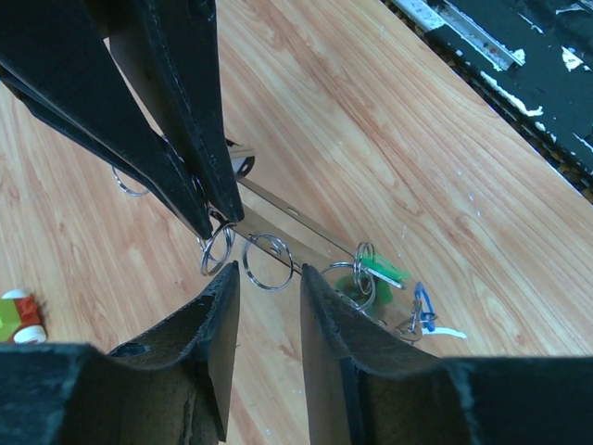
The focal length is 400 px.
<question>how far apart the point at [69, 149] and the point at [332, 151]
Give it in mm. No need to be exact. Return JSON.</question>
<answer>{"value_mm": 308}</answer>
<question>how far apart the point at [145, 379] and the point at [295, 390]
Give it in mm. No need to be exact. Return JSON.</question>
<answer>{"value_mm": 263}</answer>
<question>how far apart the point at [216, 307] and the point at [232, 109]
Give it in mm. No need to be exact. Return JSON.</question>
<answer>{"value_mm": 271}</answer>
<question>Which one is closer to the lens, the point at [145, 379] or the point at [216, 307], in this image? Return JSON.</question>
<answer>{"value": "point at [145, 379]"}</answer>
